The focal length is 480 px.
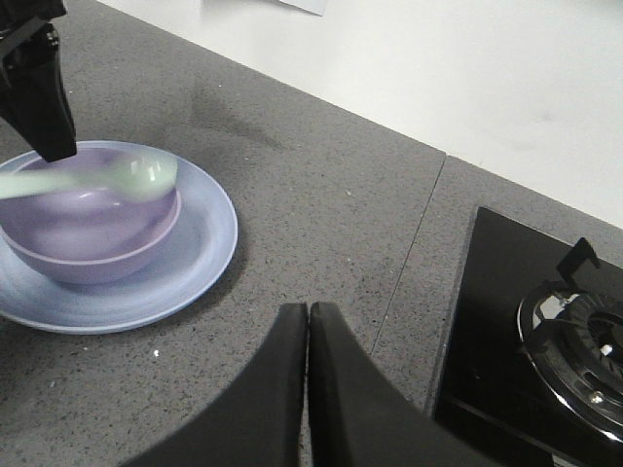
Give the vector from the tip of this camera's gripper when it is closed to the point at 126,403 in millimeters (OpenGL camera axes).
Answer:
(-122, -95, -206)

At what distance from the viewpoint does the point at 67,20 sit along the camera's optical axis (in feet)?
2.331

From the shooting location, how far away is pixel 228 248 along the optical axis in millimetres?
418

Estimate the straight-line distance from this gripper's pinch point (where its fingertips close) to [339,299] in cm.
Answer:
32.2

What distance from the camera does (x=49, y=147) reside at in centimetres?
32.5

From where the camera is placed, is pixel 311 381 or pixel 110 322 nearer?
pixel 311 381

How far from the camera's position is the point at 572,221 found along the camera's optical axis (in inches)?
24.95

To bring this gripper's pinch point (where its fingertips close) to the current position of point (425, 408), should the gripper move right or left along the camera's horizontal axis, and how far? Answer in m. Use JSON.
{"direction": "right", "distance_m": 0.091}

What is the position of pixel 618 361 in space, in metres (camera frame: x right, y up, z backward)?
(0.268, -0.125, -0.419)

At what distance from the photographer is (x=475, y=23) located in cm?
58.8

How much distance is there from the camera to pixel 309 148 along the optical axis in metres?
0.614

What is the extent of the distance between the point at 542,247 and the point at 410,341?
0.245 meters

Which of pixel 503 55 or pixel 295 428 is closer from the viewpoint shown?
pixel 295 428

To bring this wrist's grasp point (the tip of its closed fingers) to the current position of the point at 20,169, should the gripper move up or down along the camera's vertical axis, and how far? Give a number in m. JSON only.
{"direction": "up", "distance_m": 0.067}

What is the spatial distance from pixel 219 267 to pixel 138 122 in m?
0.262

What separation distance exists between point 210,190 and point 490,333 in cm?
29.4

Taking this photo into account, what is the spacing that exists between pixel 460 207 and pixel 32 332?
467mm

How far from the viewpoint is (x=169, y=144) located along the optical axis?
55.1cm

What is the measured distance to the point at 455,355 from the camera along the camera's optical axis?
416 millimetres

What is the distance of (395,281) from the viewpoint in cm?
47.3

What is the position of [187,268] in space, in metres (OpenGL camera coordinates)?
(-0.103, -0.044, -0.413)

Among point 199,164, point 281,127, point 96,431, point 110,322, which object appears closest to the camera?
point 96,431

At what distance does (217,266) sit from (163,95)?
0.317 m

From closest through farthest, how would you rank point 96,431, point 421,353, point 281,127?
point 96,431, point 421,353, point 281,127

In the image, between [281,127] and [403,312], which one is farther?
[281,127]

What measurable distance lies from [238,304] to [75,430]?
0.146 meters

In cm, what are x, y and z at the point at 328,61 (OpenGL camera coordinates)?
(2.9, 22.0, -68.8)
